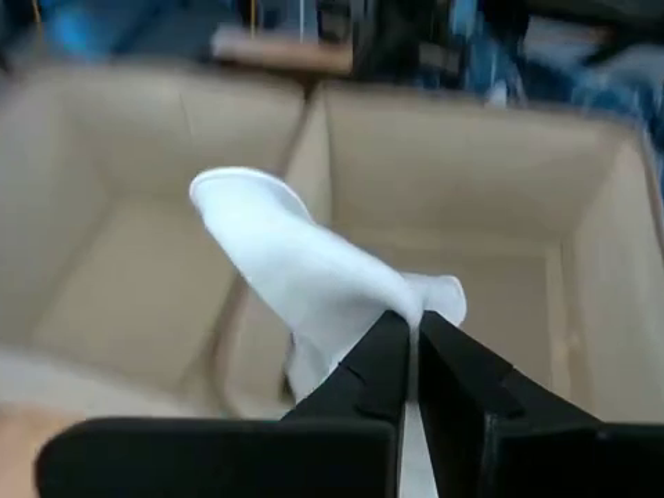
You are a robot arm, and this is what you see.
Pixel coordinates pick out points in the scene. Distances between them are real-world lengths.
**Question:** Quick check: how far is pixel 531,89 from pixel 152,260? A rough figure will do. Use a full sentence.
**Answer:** The direct distance between pixel 531,89 and pixel 152,260 works out to 512 mm.

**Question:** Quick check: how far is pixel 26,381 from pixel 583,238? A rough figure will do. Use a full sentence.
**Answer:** The direct distance between pixel 26,381 and pixel 583,238 works out to 518 mm.

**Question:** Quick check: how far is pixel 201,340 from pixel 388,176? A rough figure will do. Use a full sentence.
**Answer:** The direct distance between pixel 201,340 and pixel 388,176 works out to 267 mm.

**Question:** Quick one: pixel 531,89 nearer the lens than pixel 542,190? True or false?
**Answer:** false

